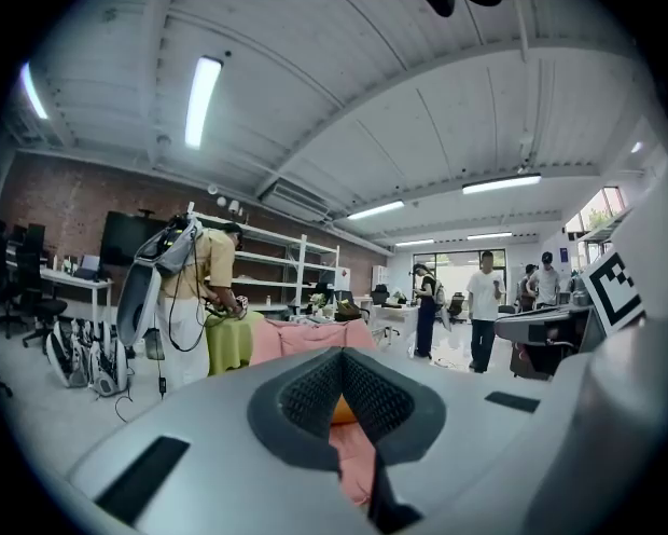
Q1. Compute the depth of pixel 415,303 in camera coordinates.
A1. approx. 2.57 metres

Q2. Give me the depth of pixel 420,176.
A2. approx. 2.24 metres

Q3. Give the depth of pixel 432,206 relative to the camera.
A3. approx. 3.17 metres

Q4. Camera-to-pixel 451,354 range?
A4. approx. 2.14 metres

